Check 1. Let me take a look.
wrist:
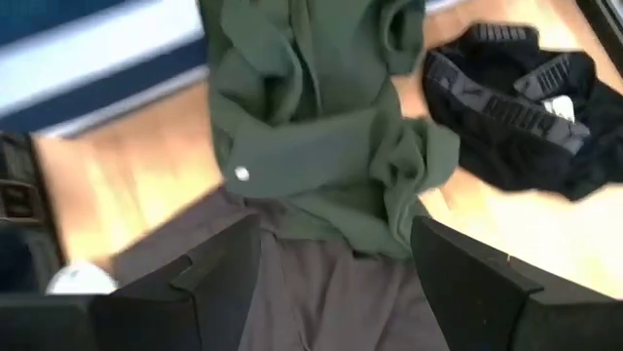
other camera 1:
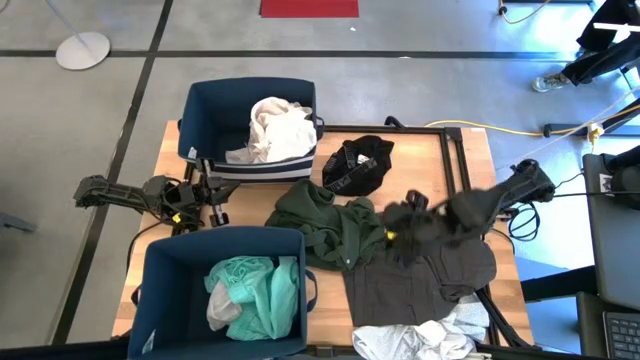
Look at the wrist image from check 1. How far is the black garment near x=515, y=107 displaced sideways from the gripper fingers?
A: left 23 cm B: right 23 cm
B
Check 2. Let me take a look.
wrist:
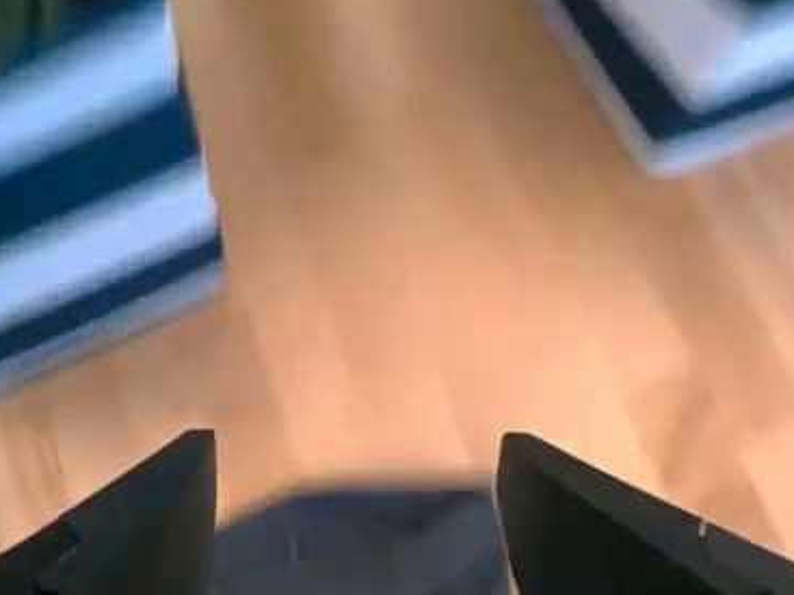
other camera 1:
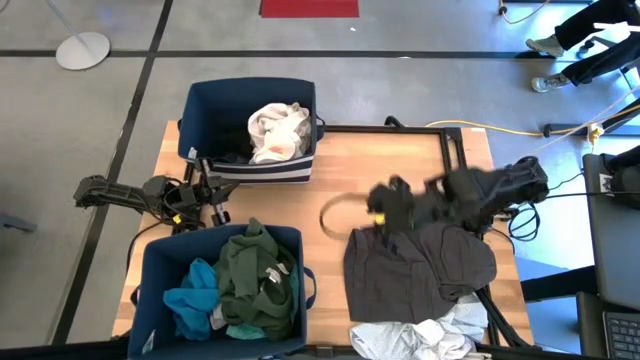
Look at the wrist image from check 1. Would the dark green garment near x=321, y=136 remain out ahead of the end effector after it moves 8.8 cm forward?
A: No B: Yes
B
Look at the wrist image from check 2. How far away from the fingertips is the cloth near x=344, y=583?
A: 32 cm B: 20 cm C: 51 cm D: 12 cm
A
